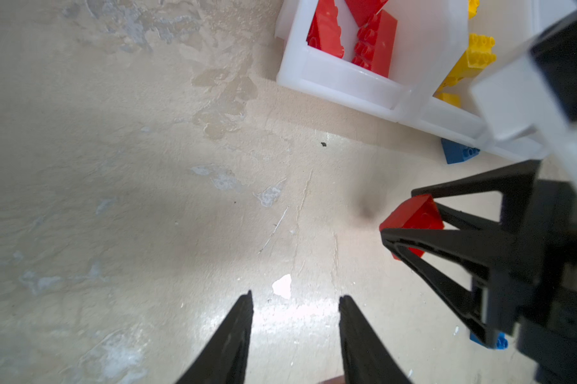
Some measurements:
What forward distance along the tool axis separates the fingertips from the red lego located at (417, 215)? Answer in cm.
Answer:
7.8cm.
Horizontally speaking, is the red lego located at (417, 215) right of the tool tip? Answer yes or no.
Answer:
Yes.
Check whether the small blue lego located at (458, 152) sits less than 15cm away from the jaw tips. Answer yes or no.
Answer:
No.
